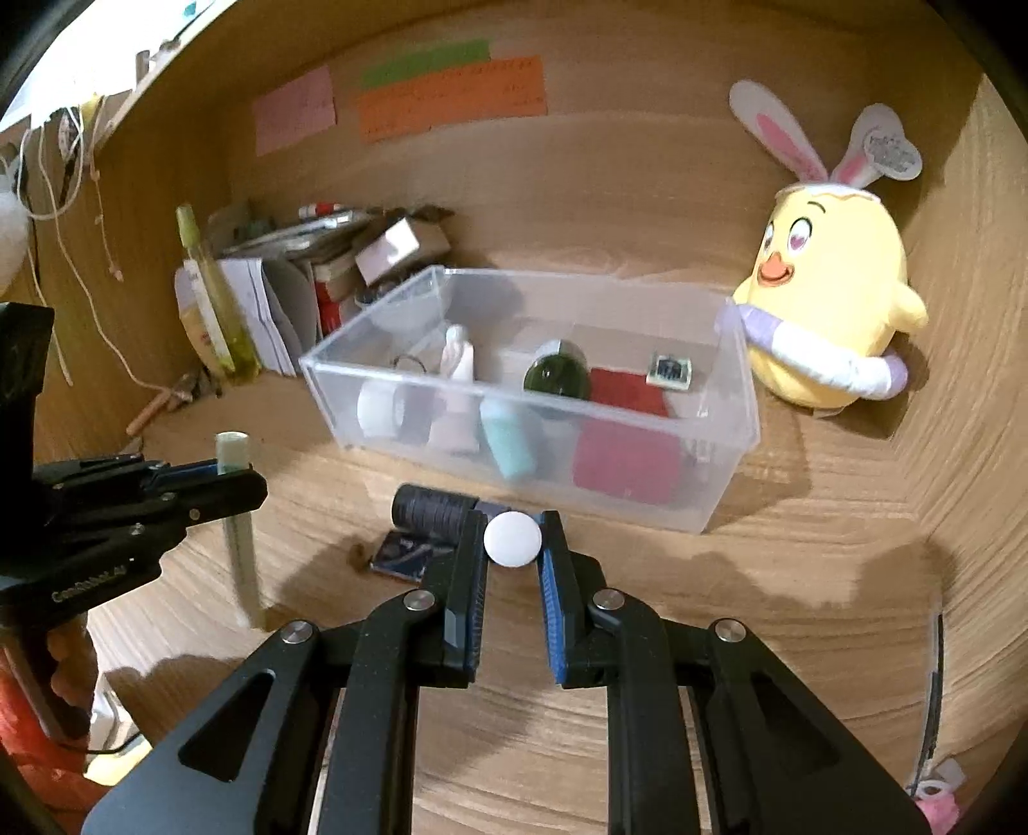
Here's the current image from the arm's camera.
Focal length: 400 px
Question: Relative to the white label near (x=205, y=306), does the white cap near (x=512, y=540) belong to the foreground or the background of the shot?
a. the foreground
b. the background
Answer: a

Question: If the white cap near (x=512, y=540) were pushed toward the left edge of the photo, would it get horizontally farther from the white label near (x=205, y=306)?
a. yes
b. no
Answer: b

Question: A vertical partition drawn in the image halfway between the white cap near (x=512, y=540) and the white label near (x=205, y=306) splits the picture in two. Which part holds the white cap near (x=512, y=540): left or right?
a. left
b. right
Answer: b

